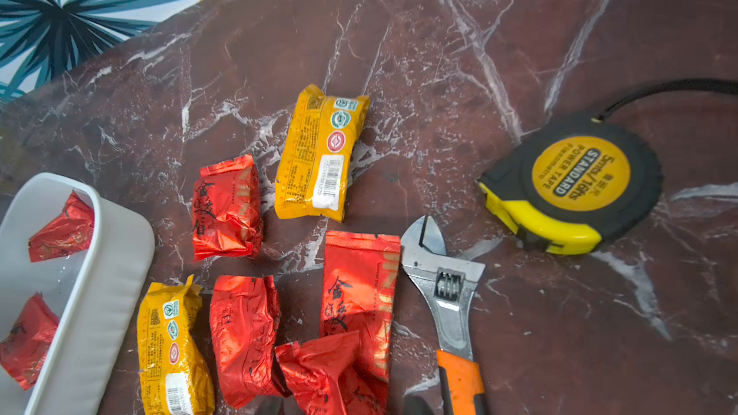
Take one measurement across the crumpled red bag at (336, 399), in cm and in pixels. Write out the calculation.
Actual size ≈ 5.6 cm
Opposite edges: (304, 411), (384, 382)
Apparent size = √((384 - 304)² + (411 - 382)²) = 85 px
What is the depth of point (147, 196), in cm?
33.4
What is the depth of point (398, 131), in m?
0.24
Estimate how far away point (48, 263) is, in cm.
34.0
